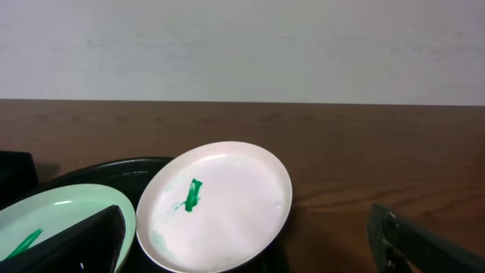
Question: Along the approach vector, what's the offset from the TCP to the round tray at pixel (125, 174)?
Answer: 23.3 cm.

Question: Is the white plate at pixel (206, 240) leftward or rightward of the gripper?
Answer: Left.

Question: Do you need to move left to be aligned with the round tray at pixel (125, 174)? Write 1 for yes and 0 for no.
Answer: 1

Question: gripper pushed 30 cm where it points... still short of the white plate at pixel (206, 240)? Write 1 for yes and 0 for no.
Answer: 0

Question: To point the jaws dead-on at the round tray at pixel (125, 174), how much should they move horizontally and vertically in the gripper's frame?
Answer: Left 17.2 cm and down 13.3 cm.

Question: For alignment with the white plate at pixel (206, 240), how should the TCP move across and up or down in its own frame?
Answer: Left 3.6 cm and down 13.7 cm.

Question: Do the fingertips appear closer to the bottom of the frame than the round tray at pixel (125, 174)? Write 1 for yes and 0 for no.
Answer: 1.

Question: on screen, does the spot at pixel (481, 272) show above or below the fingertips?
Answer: Below.

